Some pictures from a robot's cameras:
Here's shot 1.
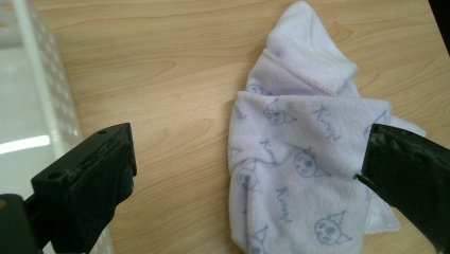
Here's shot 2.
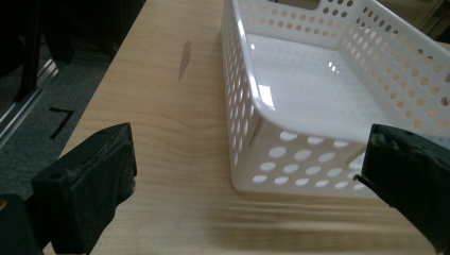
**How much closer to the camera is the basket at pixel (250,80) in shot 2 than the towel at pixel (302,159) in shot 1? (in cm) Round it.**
7

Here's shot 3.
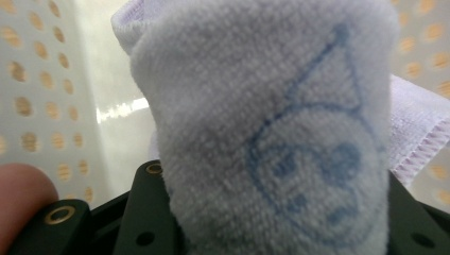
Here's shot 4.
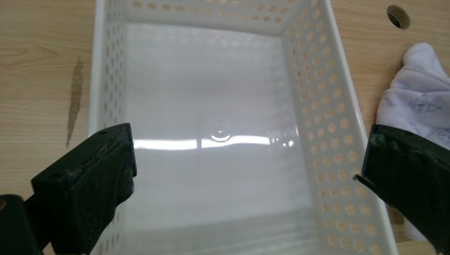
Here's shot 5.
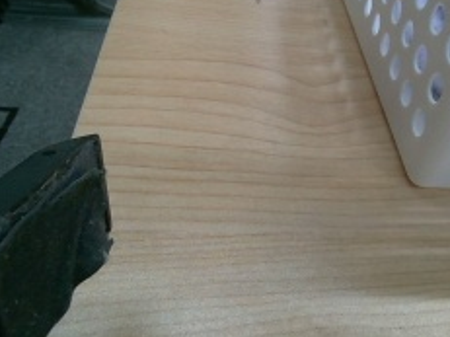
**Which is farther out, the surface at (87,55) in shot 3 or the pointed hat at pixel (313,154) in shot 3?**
surface at (87,55) in shot 3

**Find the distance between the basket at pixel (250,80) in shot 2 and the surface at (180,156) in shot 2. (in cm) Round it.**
9

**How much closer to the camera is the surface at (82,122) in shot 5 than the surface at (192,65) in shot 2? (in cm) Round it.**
10

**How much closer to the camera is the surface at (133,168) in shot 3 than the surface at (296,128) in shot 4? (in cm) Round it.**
12

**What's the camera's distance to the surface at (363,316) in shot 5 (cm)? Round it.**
12

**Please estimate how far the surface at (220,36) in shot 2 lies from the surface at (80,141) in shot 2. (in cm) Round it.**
24

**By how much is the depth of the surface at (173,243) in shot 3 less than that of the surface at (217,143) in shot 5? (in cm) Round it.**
10

